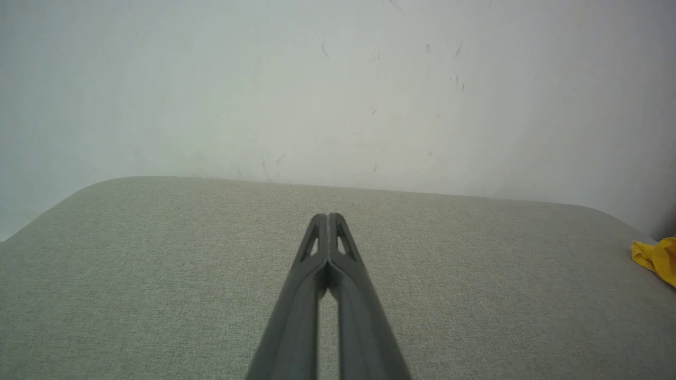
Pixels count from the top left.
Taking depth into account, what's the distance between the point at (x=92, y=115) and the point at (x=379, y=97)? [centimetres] Approximately 63 centimetres.
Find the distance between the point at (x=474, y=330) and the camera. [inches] Maybe 9 inches.
